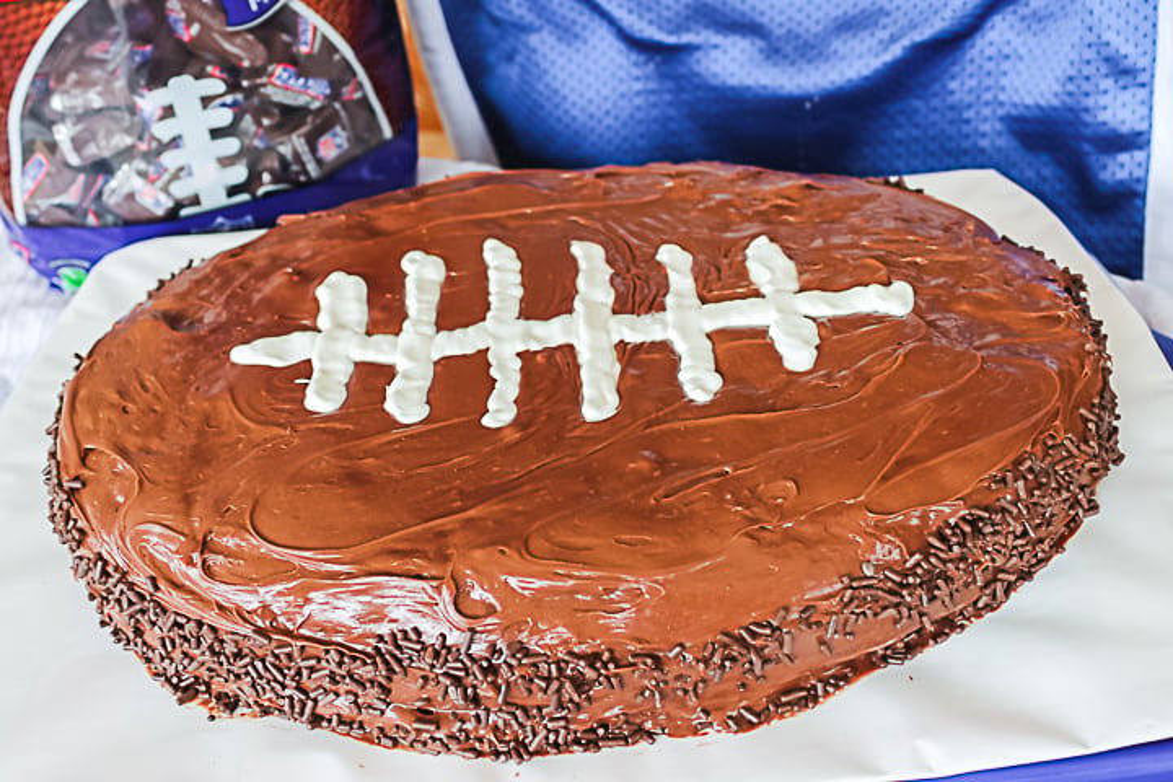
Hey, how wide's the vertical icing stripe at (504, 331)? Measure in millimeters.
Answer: 11
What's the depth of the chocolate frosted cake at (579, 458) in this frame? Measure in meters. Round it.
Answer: 0.57
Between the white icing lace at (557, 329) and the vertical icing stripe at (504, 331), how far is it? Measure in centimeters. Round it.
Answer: 2
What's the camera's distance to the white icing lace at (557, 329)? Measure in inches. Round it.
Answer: 24
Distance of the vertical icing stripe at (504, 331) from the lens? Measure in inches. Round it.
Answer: 24
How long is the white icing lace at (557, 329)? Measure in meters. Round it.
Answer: 0.24
